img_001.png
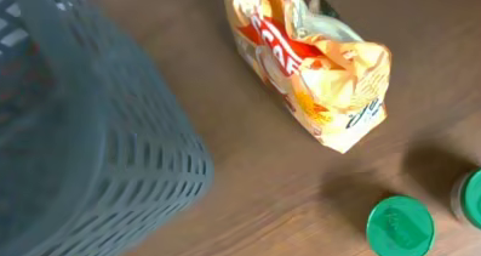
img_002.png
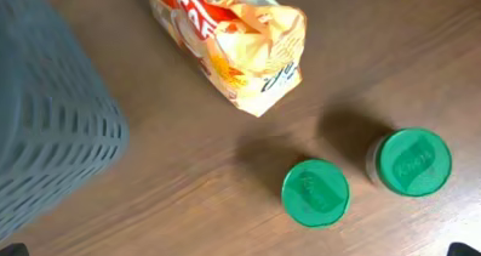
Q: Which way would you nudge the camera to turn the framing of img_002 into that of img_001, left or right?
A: left
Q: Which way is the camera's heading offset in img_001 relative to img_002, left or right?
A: left
